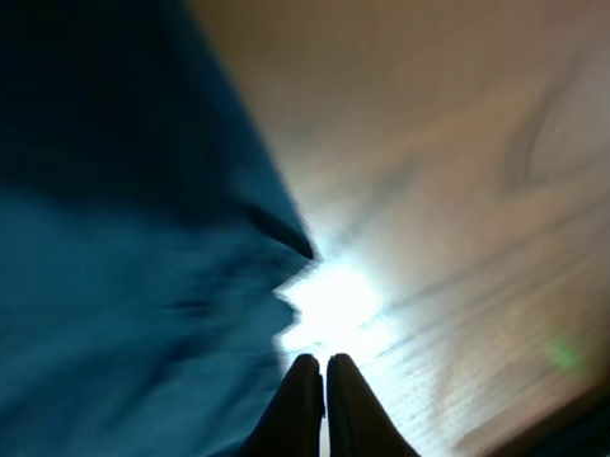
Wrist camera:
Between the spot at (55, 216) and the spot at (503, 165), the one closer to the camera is the spot at (55, 216).
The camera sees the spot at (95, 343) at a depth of 17 centimeters.
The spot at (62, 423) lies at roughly 18 centimeters from the camera.
